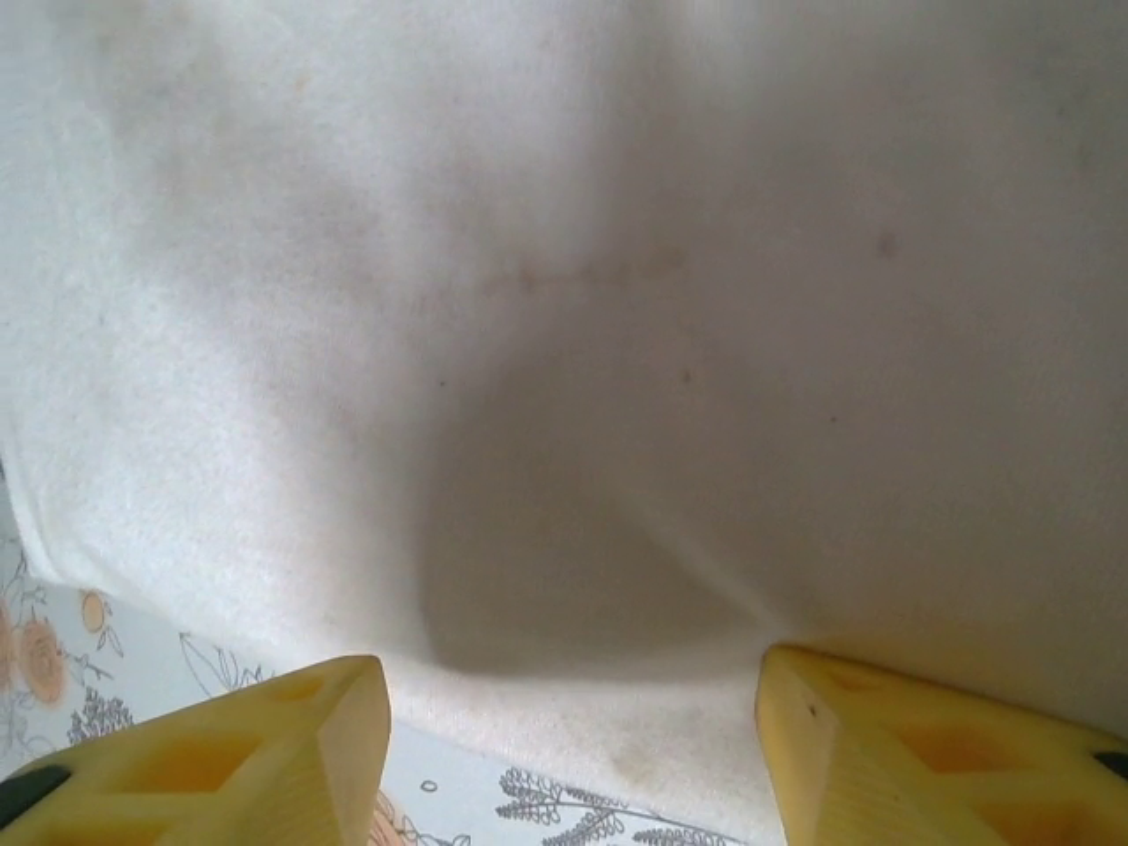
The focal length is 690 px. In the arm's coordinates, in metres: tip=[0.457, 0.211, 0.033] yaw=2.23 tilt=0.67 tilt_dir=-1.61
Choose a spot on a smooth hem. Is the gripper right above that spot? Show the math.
Smooth hem: at (591, 748)
Spot straight below the gripper: (633, 645)
Offset right in the picture ~ -0.010 m
Offset up in the picture ~ -0.020 m
Picture right, in the arm's axes = (cos(yaw), sin(yaw)) = (cos(2.23), sin(2.23)) = (-0.612, 0.790)
Picture up, in the arm's axes = (-sin(yaw), cos(yaw)) = (-0.790, -0.612)
Move = offset right * picture right + offset up * picture up = -0.010 * (-0.612, 0.790) + (-0.020) * (-0.790, -0.612) = (0.022, 0.004) m
Goal = tip + move = (0.457, 0.211) + (0.022, 0.004) = (0.479, 0.215) m
Length of the move = sqrt(0.022**2 + 0.004**2) = 0.022 m
Lined up (within 0.02 m)? 0.022 >= 0.02, so no
